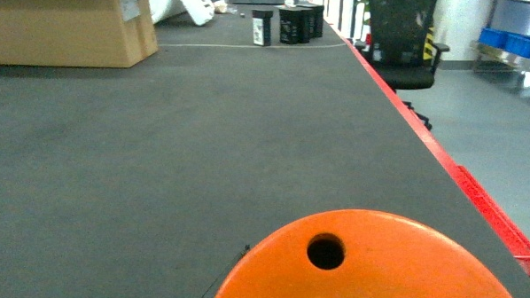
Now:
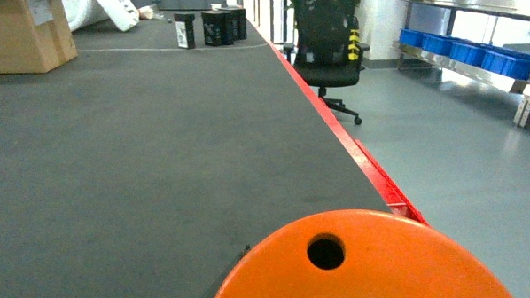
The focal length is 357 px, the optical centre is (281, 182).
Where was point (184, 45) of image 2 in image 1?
[260, 42]
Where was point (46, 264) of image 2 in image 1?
[135, 291]
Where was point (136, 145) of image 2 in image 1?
[219, 153]
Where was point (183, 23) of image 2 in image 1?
[260, 20]
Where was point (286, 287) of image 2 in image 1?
moved
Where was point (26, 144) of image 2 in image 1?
[112, 144]
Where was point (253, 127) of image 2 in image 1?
[340, 141]
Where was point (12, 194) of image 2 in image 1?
[101, 201]
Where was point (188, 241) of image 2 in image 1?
hidden
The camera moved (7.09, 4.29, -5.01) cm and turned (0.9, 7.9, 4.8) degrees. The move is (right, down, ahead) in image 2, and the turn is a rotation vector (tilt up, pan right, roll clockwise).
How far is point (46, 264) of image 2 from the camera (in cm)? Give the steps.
Match in image 1: (135, 291)
Lens distortion: small
Without the rotation = (135, 291) rotated by (-0.9, -7.9, -4.8) degrees = (84, 320)
Parallax in y = 320 - 264 = 56 px
Pixels from centre = 320 - 182 = 138 px
Depth = (focal length · move down - pixels from centre · move ahead) / parallax = (357 · 4.29 - 138 · (-5.01)) / 56 = (1531.53 - (-691.38)) / 56 = 2222.91 / 56 = 39.7 cm
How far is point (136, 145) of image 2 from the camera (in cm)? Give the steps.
Match in image 1: (219, 153)
Lens distortion: small
Without the rotation = (219, 153) rotated by (-0.9, -7.9, -4.8) degrees = (165, 165)
Parallax in x = 165 - 136 = 29 px
Pixels from centre = 165 - 281 = -116 px
Depth = (focal length · move right - pixels from centre · move ahead) / parallax = (357 · 7.09 - (-116) · (-5.01)) / 29 = (2531.13 - 581.16) / 29 = 1949.97 / 29 = 67.2 cm
